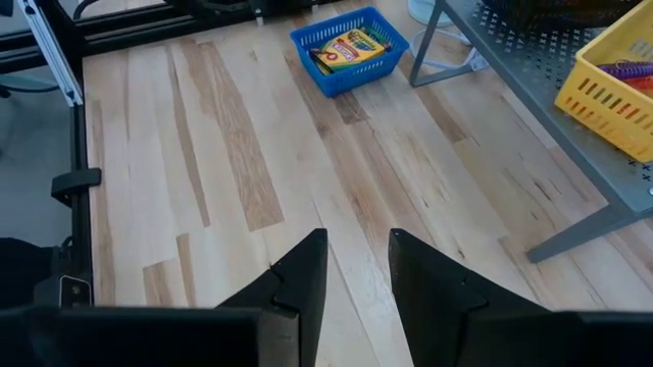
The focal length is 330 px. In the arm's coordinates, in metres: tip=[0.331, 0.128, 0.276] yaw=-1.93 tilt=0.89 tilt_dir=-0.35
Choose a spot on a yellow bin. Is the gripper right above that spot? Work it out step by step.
Yellow bin: pixel (597, 98)
Where the gripper would land: (338, 336)
Offset right in the image ≈ 0.219 m
Offset up in the image ≈ 0.168 m
Image right, in the arm's axes = (cos(yaw), sin(yaw)) = (cos(-1.93), sin(-1.93)) = (-0.352, -0.936)
Image up, in the arm's axes = (-sin(yaw), cos(yaw)) = (0.936, -0.352)
Move = offset right × image right + offset up × image up = 0.219 × (-0.352, -0.936) + 0.168 × (0.936, -0.352) = (0.080, -0.264) m
New position = tip + move = (0.331, 0.128) + (0.080, -0.264) = (0.411, -0.136) m
Distance to move = √(0.080² + (-0.264)²) = 0.276 m
Lined up (within 0.02 m)? 0.276 ≥ 0.02, so no
